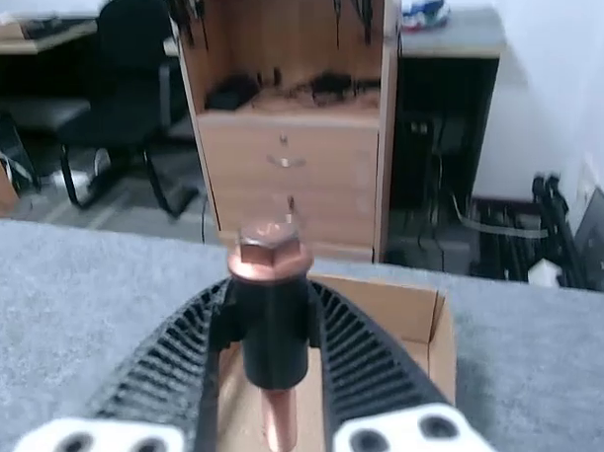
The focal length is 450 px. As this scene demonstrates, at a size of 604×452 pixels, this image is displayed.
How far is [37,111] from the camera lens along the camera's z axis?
2.19 meters

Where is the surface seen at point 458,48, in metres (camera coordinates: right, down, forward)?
(0.372, -0.423, 1.068)

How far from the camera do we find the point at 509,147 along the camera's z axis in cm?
130.1

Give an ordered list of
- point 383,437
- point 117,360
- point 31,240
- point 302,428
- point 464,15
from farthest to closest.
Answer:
point 464,15 → point 31,240 → point 117,360 → point 302,428 → point 383,437

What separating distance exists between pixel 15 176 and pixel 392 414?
2321 millimetres

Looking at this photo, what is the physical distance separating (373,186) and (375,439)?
3.362 ft

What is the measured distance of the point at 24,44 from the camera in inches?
69.66

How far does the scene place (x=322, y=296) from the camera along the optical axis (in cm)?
11.9

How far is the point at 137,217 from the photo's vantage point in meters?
1.70

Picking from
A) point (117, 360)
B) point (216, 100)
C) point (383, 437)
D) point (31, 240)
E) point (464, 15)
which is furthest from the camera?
point (464, 15)

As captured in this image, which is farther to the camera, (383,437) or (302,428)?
(302,428)

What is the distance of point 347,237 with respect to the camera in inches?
47.55

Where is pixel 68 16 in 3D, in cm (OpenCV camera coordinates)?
(-103.6, -93.4, 197.9)

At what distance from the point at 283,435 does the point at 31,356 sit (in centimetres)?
38.9

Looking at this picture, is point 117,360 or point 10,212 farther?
point 10,212

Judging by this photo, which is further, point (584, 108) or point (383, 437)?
point (584, 108)

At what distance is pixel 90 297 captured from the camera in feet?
1.62

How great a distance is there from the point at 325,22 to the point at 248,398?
0.99 meters

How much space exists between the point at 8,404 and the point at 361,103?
0.91 m

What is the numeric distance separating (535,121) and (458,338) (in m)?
1.04

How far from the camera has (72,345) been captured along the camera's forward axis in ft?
1.45

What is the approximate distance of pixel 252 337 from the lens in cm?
12.5

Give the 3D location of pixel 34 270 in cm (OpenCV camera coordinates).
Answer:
(-32.0, 5.4, 53.8)
